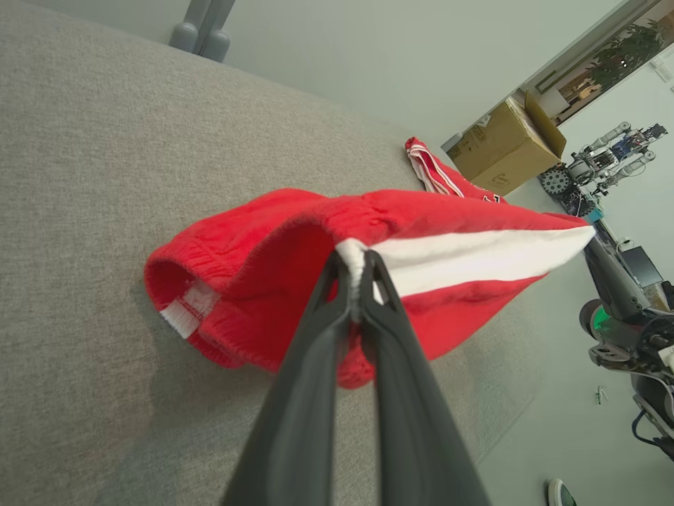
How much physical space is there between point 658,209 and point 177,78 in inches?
143.88

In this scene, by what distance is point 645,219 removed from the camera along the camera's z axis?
106.40 inches

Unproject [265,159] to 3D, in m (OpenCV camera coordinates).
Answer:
(-0.066, -0.087, 0.311)

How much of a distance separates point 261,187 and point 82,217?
132 mm

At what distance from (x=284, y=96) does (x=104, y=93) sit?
192mm

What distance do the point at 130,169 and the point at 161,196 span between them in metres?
0.03

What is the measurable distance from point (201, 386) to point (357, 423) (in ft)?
0.39

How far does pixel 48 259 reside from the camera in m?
0.17

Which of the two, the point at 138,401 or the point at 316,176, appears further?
the point at 316,176

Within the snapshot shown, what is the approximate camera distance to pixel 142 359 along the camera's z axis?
0.18 metres

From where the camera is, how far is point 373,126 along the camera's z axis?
490 millimetres

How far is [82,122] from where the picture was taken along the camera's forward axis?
0.22 m

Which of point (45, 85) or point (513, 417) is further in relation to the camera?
point (513, 417)

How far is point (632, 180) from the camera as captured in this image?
2.76 meters

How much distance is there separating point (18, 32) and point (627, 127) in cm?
380.9

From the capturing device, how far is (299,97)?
1.320ft

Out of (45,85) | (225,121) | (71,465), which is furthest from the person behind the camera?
(225,121)

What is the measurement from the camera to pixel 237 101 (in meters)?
0.33

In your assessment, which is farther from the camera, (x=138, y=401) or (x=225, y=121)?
(x=225, y=121)

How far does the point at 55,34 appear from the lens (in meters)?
0.24

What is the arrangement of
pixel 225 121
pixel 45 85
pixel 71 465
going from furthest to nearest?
pixel 225 121
pixel 45 85
pixel 71 465

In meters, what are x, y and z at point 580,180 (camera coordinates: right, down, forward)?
(2.104, -0.623, 2.832)

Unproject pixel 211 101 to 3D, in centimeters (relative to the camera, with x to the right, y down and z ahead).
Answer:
(-11.4, -13.8, 30.5)
